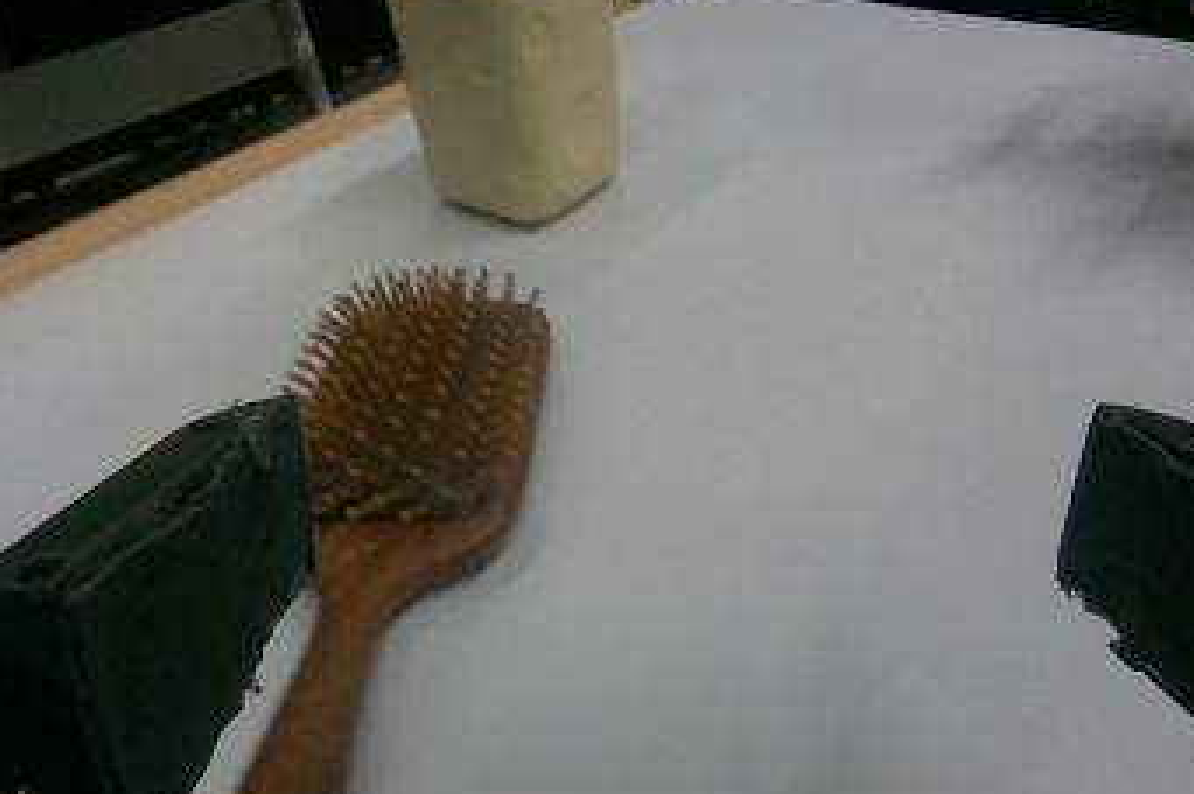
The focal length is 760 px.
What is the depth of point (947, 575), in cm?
21.8
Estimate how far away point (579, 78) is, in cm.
34.9
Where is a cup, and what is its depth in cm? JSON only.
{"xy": [505, 40], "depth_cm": 31.6}
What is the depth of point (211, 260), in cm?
37.6
